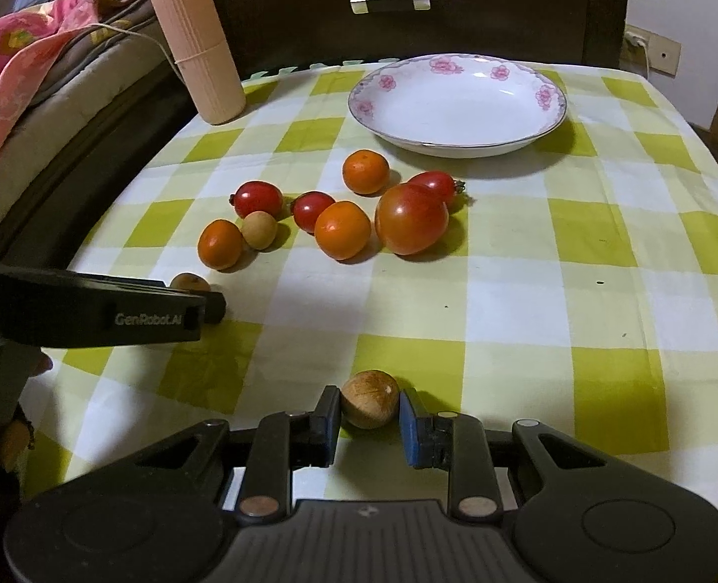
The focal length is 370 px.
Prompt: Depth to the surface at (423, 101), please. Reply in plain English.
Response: I'd estimate 311 mm.

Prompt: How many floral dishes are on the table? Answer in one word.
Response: One

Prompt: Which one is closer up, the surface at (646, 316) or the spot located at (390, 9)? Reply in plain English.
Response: the surface at (646, 316)

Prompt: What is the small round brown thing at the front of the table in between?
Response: The two gripper jaws

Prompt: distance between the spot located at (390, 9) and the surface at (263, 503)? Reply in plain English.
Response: 454 mm

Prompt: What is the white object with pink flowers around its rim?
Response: It is a shallow dish or plate.

